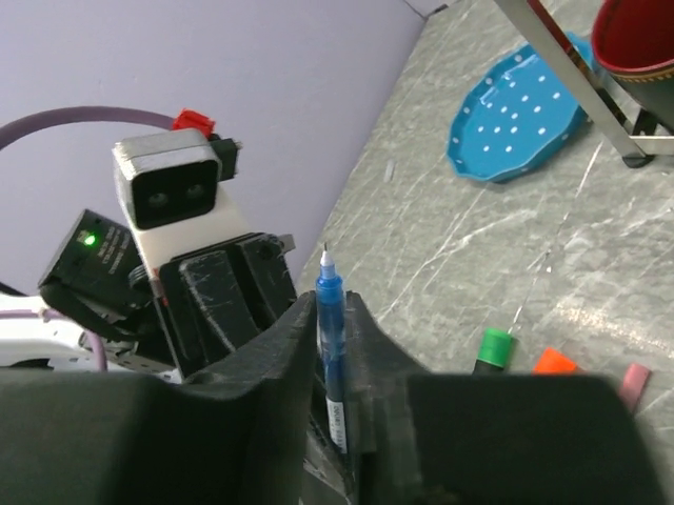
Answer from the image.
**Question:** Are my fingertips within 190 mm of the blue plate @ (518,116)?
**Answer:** No

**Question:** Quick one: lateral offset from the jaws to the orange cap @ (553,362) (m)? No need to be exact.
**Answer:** 0.17 m right

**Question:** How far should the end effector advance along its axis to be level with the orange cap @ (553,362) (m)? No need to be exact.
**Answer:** 0.06 m

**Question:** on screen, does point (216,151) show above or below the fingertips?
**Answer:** Above

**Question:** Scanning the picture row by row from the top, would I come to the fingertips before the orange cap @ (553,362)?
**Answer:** Yes

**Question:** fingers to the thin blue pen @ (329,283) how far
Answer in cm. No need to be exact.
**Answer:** 2 cm

